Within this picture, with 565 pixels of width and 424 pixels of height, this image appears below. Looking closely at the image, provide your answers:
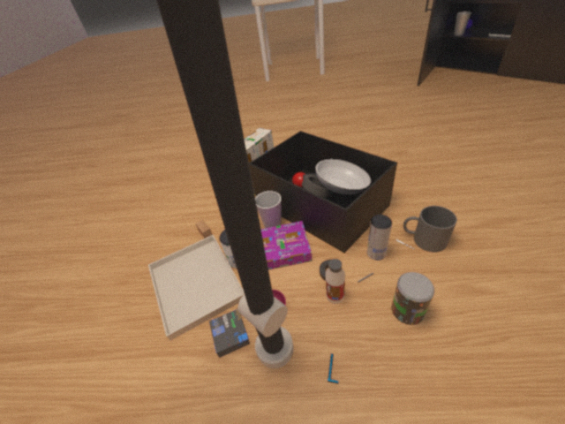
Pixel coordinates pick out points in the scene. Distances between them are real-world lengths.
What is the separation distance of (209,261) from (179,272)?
0.091m

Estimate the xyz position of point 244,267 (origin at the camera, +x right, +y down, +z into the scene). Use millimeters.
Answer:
(-56, 81, 423)

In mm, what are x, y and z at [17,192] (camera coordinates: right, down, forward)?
(-1203, -90, 1310)

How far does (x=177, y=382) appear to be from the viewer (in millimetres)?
634

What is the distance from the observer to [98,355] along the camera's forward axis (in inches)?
27.59

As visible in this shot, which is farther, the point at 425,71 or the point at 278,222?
the point at 425,71

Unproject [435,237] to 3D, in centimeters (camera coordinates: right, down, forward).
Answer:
(40.6, 6.7, 76.5)

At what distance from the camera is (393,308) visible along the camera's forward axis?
0.676m

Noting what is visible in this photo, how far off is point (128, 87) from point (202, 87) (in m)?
2.504

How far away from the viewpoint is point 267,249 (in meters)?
0.832

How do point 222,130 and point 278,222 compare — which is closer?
point 222,130

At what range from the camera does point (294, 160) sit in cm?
110.2

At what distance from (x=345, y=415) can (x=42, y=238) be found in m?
1.149

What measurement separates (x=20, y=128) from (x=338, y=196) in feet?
7.112

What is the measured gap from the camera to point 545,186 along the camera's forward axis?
94.1 centimetres

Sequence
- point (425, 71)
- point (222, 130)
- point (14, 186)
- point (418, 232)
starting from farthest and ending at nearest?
point (425, 71)
point (14, 186)
point (418, 232)
point (222, 130)

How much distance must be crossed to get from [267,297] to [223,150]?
27.9cm

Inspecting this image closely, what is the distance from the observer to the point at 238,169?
12.60 inches

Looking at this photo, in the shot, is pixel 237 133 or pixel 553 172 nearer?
pixel 237 133

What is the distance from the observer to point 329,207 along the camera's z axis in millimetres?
764

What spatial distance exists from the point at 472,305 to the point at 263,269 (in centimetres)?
55.2

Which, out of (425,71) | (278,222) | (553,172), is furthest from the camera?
(425,71)

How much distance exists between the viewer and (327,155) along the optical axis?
3.368ft
